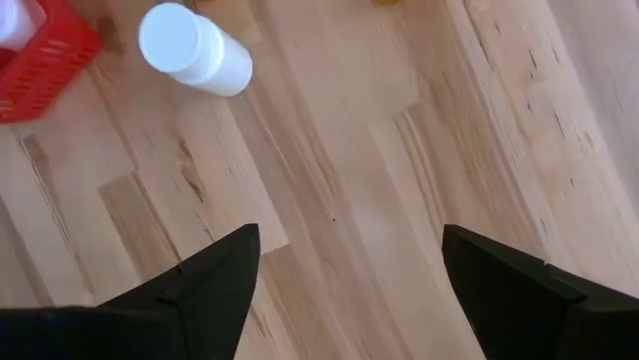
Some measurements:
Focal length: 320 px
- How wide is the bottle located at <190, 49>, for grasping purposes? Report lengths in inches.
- around 1.5in
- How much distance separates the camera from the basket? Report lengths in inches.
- around 8.5in
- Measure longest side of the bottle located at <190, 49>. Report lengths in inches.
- around 2.9in
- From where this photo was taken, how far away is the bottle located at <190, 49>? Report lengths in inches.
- around 6.6in
